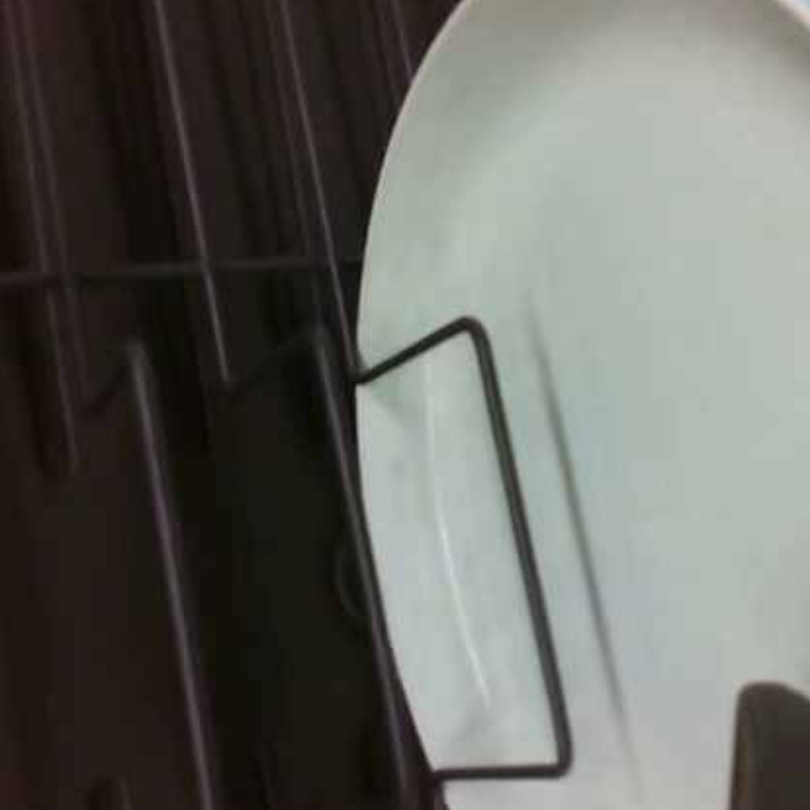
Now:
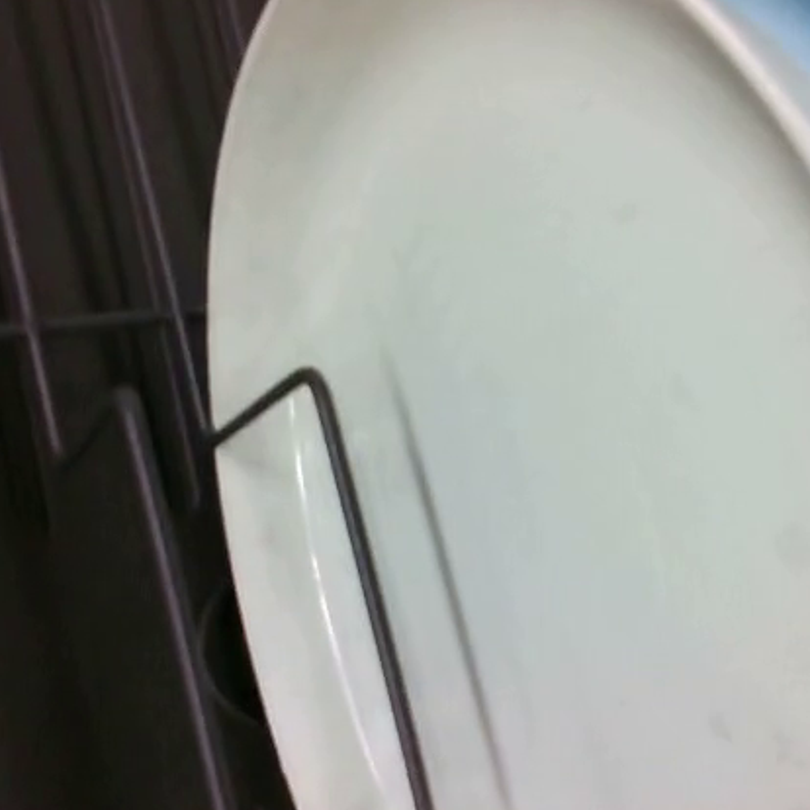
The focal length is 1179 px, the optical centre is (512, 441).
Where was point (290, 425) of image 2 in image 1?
[421, 370]
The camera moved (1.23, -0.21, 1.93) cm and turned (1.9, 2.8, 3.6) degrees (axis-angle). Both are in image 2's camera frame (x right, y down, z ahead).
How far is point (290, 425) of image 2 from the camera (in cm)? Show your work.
Same point in image 1: (421, 370)
Lens distortion: small
Without the rotation = (421, 370) rotated by (-1.9, -2.8, -3.6) degrees = (360, 417)
Shift in x = 360 − 290 = 70 px
Pixels from centre = 360 − 512 = -152 px
Depth = (focal length × move right − pixels from centre × move ahead) / shift = (1179 × 1.23 − (-152) × 1.93) / 70 = (1450.17 − (-293.36)) / 70 = 1743.53 / 70 = 24.9 cm
